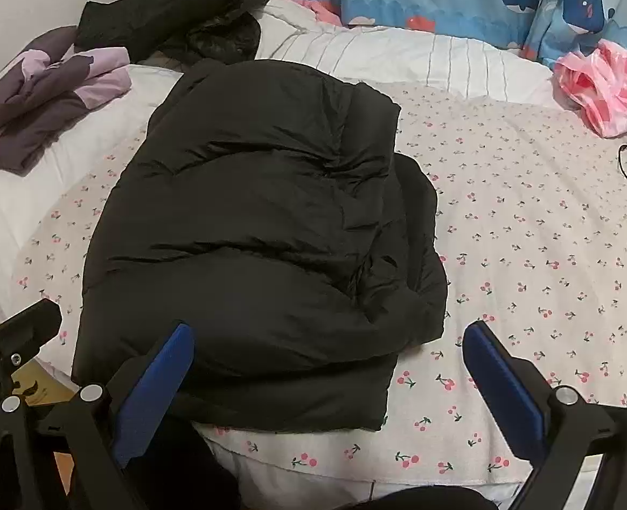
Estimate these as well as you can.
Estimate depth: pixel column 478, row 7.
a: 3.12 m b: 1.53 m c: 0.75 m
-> c
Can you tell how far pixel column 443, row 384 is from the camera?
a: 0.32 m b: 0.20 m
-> b
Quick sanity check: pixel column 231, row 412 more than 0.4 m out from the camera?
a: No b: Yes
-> a
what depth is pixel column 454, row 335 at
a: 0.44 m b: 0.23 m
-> b
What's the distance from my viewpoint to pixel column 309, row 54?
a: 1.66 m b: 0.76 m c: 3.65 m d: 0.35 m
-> b
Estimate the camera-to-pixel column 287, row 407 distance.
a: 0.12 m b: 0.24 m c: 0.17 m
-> c
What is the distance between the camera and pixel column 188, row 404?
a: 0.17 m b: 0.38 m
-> a
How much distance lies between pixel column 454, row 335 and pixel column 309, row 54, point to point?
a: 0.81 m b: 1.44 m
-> a
